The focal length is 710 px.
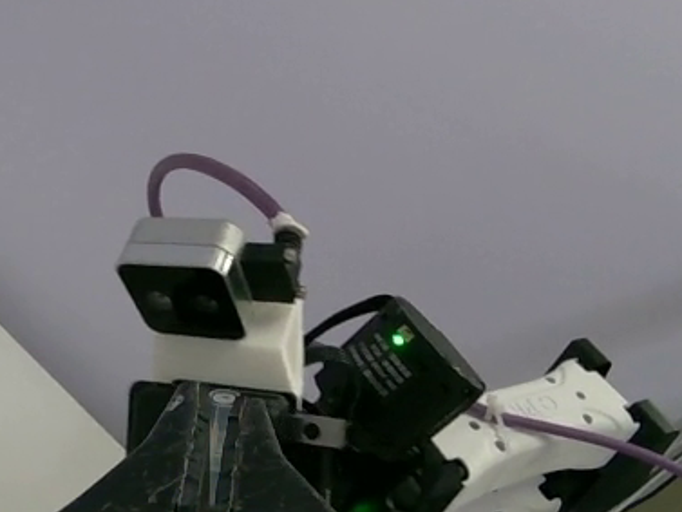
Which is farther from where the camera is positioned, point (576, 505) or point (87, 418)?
point (87, 418)

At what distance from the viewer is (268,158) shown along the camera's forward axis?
772 mm

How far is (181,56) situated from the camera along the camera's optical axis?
0.75 metres

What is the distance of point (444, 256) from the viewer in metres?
0.80

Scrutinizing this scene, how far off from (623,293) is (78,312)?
603 millimetres

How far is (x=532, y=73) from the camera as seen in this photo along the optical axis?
2.545 ft

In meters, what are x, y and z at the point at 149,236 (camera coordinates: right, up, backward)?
(-0.067, 0.007, -0.243)

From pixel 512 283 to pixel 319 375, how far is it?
528 mm

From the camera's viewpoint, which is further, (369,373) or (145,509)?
(369,373)

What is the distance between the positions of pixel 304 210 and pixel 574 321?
32.0 cm

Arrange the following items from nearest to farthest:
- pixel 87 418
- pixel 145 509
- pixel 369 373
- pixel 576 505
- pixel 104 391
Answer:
pixel 145 509, pixel 369 373, pixel 576 505, pixel 87 418, pixel 104 391

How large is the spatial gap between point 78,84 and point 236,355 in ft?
1.96

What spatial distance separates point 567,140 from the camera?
787mm

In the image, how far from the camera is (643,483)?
526mm

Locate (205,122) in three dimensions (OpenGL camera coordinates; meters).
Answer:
(-0.146, 0.142, -0.763)

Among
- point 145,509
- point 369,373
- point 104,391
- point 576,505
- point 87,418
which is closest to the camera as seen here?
point 145,509

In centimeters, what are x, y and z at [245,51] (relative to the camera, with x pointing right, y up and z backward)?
(-10.1, 21.1, -75.7)

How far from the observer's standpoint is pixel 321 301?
795mm

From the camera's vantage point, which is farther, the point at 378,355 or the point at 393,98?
the point at 393,98

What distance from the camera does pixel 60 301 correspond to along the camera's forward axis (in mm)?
773

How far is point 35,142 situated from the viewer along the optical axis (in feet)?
2.46

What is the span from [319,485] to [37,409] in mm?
519

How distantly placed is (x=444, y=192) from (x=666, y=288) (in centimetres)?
26.5
